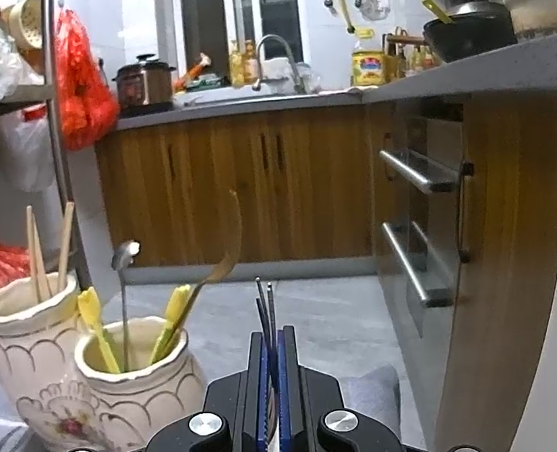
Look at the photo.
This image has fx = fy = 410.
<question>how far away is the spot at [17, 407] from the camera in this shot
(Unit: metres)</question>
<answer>0.2 metres</answer>
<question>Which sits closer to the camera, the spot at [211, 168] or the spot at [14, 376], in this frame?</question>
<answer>the spot at [14, 376]</answer>
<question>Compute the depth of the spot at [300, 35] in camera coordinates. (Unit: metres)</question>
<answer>2.1 metres</answer>
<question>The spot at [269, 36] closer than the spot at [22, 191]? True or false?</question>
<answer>false</answer>
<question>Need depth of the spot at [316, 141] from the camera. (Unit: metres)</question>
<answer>1.6 metres</answer>
